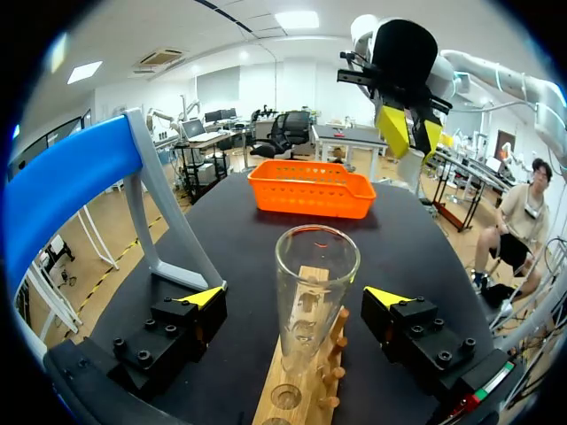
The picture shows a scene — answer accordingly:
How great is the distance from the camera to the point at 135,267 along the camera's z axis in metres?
0.28

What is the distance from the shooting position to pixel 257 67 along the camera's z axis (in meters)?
3.91

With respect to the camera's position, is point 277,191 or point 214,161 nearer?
point 277,191

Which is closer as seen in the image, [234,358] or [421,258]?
[234,358]

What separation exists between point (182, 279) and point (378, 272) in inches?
12.99

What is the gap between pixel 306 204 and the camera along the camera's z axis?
0.42 metres

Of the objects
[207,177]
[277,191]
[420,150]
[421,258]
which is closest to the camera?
[420,150]

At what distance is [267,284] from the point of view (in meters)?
0.28

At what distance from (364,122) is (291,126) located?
2685 millimetres

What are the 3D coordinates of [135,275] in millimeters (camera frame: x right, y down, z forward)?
(-308, 107, 260)

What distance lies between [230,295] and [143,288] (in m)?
0.17

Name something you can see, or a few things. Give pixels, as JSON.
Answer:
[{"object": "clear glass test tube", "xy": [315, 291]}]

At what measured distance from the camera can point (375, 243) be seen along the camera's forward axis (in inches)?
14.08

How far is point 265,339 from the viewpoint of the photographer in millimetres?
202

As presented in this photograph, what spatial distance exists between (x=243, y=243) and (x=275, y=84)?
5.41m

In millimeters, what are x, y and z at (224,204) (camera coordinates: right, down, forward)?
(-182, -44, 480)

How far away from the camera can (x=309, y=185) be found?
1.267ft

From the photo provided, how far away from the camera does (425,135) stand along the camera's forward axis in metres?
0.12
